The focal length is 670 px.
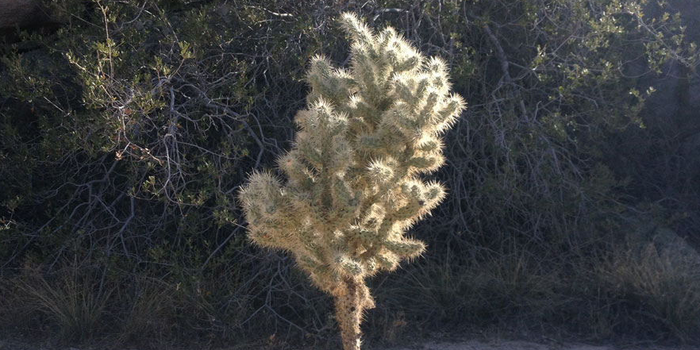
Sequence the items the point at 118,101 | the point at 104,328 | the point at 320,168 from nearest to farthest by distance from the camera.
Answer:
the point at 320,168 < the point at 118,101 < the point at 104,328

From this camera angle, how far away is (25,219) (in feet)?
22.4

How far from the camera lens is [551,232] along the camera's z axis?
268 inches

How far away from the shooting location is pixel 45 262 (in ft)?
20.4

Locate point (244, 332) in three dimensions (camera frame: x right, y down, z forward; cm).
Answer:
(-95, 141, 598)

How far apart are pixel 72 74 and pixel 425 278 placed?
391cm

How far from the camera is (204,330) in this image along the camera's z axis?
604cm

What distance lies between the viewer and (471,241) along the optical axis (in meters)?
7.06

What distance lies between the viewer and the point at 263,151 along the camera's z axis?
20.8 ft

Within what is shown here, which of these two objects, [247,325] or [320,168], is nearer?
[320,168]

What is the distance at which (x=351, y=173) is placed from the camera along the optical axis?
3.30 meters

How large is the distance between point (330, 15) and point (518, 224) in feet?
9.56

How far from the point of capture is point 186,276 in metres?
5.98

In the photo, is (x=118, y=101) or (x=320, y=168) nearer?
(x=320, y=168)

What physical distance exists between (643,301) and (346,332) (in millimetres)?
4077

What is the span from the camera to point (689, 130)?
8.42 meters

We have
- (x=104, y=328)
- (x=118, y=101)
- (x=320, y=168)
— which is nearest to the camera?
(x=320, y=168)

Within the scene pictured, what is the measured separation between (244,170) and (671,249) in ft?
14.7

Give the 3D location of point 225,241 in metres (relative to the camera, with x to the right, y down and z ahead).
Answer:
(-1.13, 0.60, 6.03)

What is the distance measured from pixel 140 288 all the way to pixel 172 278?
0.32 metres

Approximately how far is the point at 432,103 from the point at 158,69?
111 inches

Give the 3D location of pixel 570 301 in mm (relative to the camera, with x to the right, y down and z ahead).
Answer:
(2136, 1232, 6473)

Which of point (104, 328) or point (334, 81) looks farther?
point (104, 328)
